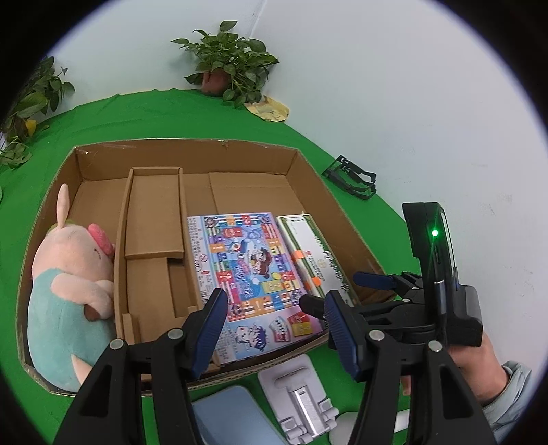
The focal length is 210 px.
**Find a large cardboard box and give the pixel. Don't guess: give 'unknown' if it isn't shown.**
<308, 171>

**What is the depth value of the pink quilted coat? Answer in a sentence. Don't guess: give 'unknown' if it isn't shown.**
unknown

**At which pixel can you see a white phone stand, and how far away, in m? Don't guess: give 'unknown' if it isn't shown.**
<301, 401>, 0.170 metres

